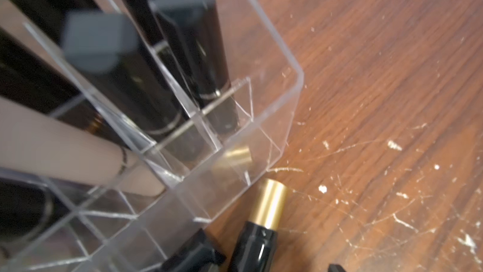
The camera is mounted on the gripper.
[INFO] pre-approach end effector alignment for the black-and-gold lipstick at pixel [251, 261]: Left: 9 mm, then up: 3 mm.
